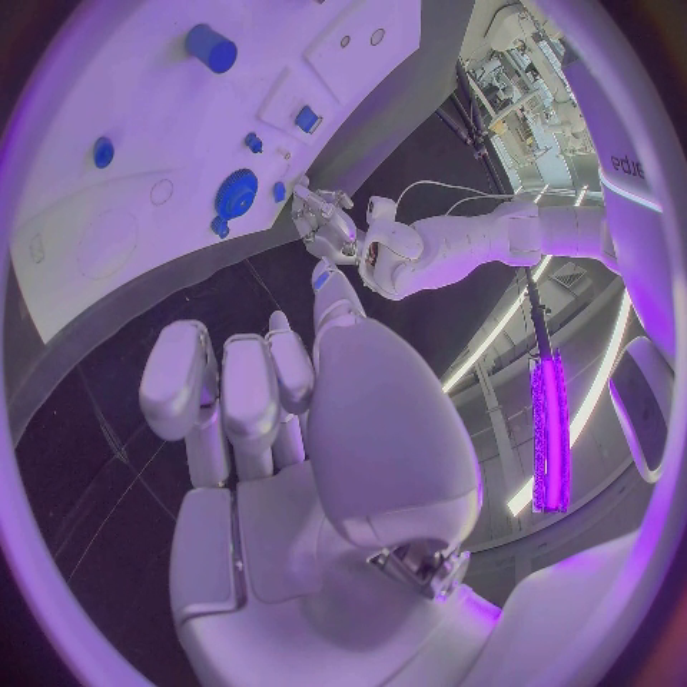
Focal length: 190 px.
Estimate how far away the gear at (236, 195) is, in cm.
20.2
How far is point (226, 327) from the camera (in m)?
0.778
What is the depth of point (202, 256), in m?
0.248
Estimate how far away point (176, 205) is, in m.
0.138
